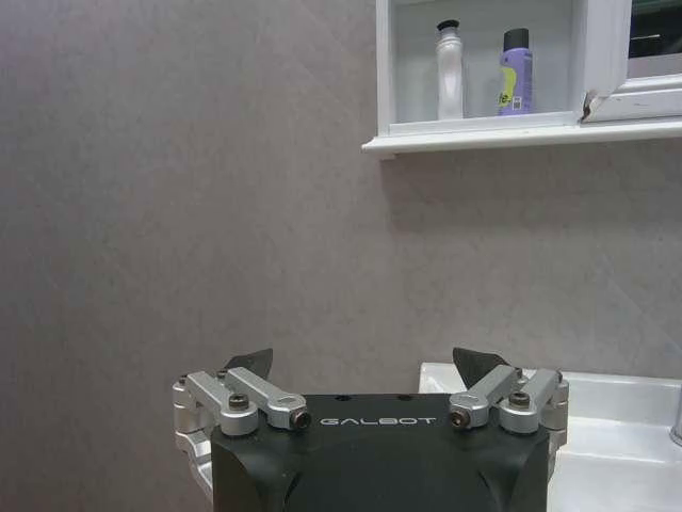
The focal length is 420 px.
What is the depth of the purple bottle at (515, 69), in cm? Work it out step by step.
Physical size ~ 11.9 cm
Opposite edges: (515, 29), (515, 114)
Size in the image = 114 - 29 = 85 px
Distance = focal length * physical size / size in the image = 420 * 11.9 / 85 = 58.8 cm
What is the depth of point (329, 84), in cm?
74.3
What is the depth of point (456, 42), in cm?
61.0
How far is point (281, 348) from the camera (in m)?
0.845
